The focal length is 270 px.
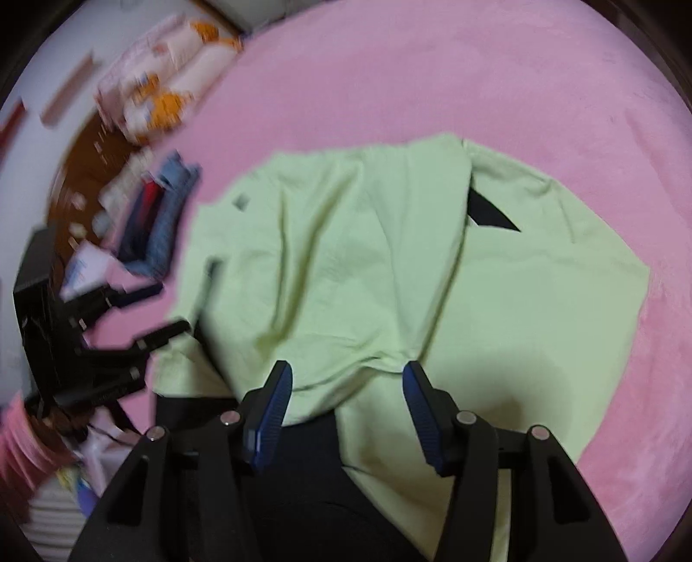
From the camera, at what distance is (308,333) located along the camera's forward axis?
9.68 inches

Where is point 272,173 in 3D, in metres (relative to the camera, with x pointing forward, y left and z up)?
(0.303, 0.095, 0.158)

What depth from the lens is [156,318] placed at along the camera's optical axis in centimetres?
43.1

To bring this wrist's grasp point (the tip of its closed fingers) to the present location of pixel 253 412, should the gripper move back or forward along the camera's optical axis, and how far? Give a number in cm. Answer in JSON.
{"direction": "back", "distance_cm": 4.7}

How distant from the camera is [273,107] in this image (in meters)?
0.404

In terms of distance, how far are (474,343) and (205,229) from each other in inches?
15.12

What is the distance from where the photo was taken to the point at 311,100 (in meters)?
0.349

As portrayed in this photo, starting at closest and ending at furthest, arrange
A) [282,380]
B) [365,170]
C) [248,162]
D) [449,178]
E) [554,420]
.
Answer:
[282,380] < [554,420] < [449,178] < [365,170] < [248,162]

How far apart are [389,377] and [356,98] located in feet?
1.176

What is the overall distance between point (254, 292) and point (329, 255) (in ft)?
0.318

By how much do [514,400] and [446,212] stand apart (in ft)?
0.496

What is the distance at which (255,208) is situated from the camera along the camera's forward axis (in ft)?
1.001

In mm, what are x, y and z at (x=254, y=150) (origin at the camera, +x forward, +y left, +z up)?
(382, 157, 251)

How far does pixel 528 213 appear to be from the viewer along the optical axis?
0.544ft

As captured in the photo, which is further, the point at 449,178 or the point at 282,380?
the point at 449,178

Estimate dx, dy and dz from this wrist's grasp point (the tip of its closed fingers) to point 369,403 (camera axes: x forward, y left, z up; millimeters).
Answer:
(76, -17, -50)

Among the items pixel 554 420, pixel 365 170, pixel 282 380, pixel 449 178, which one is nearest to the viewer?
pixel 282 380

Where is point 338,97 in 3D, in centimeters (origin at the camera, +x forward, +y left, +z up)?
(31.8, 1.3, 30.4)

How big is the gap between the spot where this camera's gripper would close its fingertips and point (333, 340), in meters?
0.103

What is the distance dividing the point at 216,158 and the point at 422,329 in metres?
0.532

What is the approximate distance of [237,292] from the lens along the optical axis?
291 mm

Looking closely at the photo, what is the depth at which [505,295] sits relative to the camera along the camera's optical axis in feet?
0.547

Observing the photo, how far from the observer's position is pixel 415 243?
0.201 meters

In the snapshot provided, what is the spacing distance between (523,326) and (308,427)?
20.0cm

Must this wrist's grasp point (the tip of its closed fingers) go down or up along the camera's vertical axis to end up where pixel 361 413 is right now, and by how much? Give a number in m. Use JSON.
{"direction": "down", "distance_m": 0.059}

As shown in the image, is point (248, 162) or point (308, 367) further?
point (248, 162)

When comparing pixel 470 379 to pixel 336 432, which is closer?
pixel 470 379
